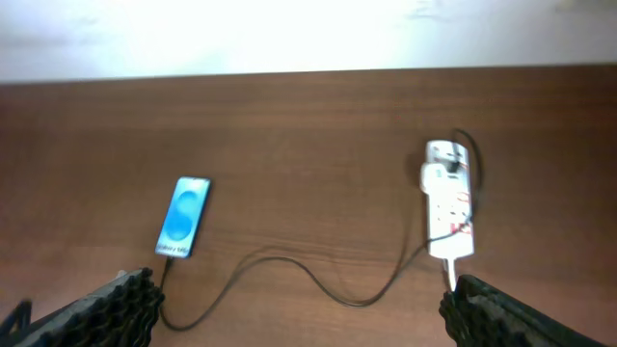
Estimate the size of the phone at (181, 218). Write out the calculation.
Actual size ≈ 15.7 cm
Edge pixels: (171, 255), (194, 177)
Size in the image = √((194 − 171)² + (255 − 177)²) = 81 px
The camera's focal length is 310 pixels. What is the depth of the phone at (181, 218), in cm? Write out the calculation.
Distance = focal length × actual size ÷ size in the image = 310 × 15.7 ÷ 81 = 60.1 cm
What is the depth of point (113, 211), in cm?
65.2
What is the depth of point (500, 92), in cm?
62.4
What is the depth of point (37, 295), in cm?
60.4
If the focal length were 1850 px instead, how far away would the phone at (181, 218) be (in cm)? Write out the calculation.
Distance = focal length × actual size ÷ size in the image = 1850 × 15.7 ÷ 81 = 358.6 cm
